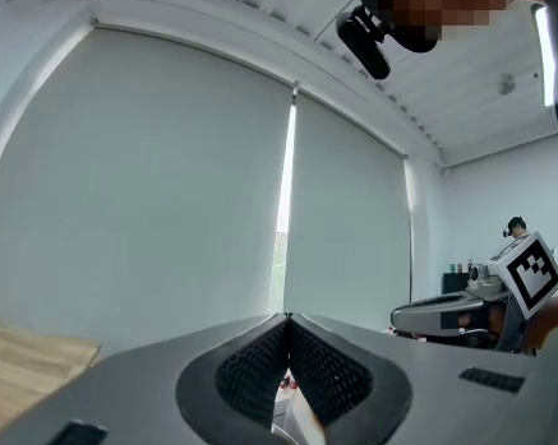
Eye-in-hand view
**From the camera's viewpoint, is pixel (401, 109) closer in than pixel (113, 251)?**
No.

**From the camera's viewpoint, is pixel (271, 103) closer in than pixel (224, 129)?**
No.

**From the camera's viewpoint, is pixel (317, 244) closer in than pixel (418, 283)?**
Yes.

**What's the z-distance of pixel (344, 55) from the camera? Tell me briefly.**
Roughly 1.37 m from the viewpoint.

